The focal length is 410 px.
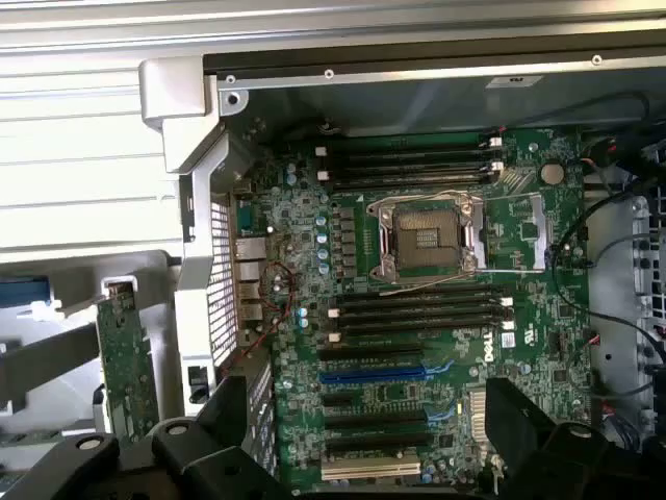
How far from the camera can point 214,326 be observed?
8.76 inches

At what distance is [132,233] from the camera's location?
0.377 metres

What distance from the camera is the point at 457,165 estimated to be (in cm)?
35.7

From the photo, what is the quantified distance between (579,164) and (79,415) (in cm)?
50.6

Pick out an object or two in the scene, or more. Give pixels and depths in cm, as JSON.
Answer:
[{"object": "bare metal-framed socket", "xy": [427, 238], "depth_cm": 35.9}, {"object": "motherboard", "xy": [416, 344], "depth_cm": 36.2}]

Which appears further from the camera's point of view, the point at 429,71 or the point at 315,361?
the point at 315,361

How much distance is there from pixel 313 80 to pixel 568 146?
0.264 m

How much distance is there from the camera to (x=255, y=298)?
0.345 metres

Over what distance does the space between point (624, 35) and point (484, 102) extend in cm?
7.9

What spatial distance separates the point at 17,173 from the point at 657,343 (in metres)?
0.593

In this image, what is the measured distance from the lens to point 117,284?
33.3 cm

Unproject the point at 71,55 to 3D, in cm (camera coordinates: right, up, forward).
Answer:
(-24.1, 18.4, 37.5)

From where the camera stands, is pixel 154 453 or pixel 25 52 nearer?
pixel 154 453

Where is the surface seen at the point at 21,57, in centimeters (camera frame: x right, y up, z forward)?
(-28.8, 18.2, 37.5)

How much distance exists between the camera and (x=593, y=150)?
1.141ft

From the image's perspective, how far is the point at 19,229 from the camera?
1.240ft

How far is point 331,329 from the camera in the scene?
35.3 cm
